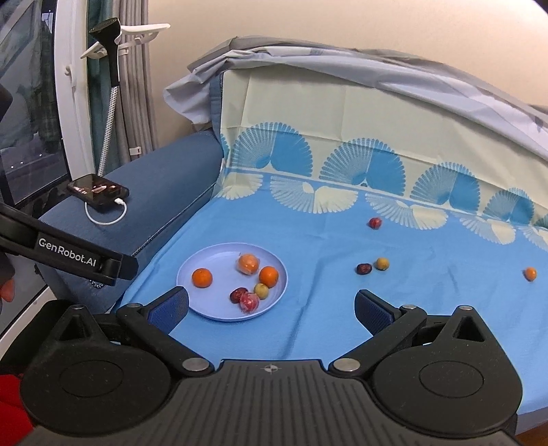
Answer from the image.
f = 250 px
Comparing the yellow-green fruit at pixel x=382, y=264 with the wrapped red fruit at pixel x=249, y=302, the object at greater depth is the yellow-green fruit.
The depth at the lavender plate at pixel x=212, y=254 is 50.9 cm.
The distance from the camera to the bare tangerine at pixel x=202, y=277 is 43.5 cm.
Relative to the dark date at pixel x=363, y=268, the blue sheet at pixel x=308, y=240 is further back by 10.5 cm.
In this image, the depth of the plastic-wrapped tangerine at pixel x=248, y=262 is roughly 46.7 cm.
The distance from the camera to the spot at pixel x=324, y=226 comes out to 62.7 cm.
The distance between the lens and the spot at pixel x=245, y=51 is 69.1 cm.
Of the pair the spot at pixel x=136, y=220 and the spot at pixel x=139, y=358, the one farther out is the spot at pixel x=136, y=220.
